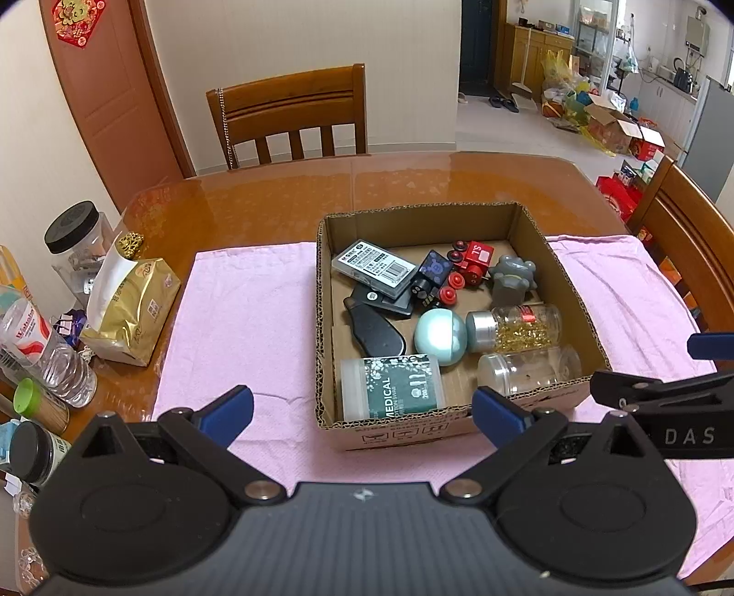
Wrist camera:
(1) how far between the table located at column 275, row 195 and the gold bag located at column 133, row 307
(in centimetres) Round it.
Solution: 30 cm
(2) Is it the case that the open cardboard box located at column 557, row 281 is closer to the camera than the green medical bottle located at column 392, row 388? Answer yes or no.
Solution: No
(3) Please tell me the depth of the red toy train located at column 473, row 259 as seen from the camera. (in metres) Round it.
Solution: 0.36 m
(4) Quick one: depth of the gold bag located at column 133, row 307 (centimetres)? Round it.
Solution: 33 cm
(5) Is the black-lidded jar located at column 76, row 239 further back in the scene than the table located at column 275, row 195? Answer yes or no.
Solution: No
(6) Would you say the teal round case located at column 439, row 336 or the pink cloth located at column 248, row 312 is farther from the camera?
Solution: The pink cloth
